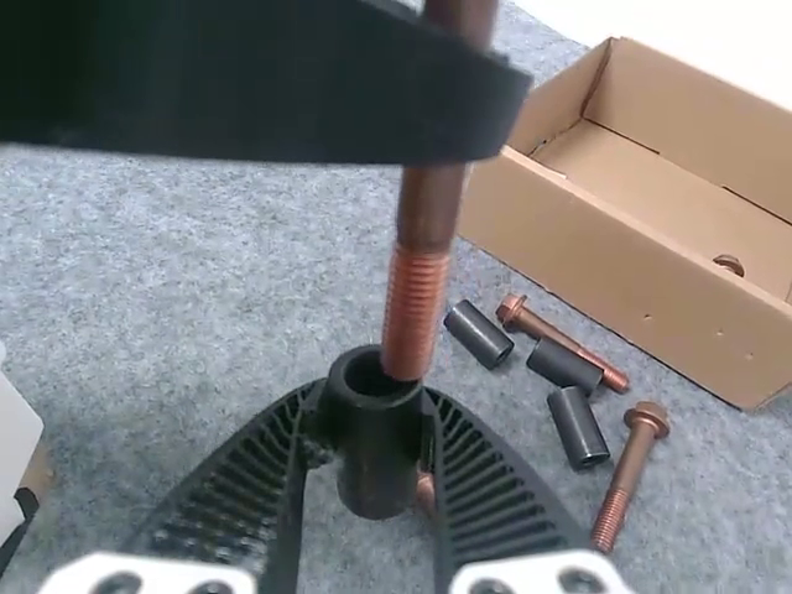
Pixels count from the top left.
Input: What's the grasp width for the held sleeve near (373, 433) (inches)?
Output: 0.9 inches
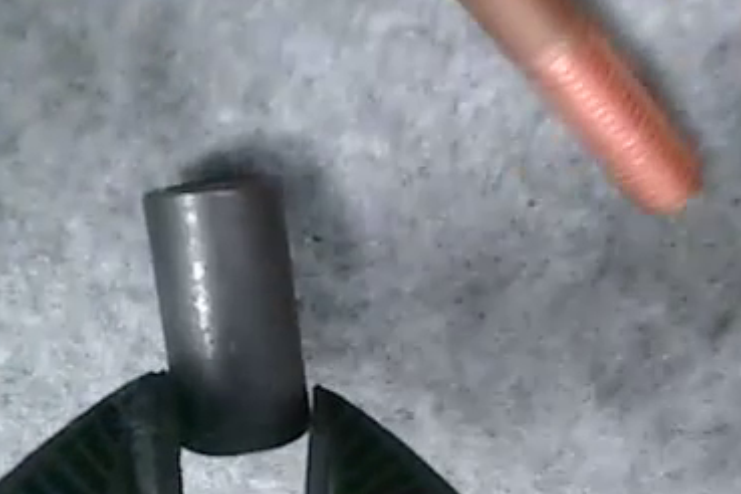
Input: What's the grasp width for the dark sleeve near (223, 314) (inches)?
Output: 0.7 inches
